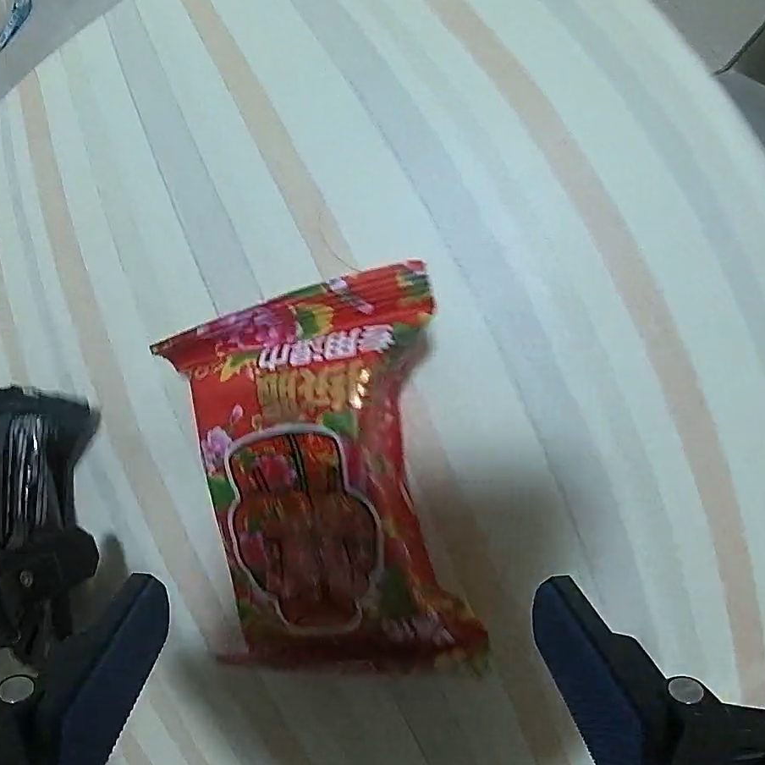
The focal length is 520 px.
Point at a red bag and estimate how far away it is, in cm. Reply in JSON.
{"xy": [327, 475], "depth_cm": 14.1}
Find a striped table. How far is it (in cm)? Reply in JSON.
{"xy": [437, 118], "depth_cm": 15.1}
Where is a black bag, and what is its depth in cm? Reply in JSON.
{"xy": [23, 465], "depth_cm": 17.2}
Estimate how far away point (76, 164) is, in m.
0.182
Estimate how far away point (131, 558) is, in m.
0.190
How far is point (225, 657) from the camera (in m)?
0.184
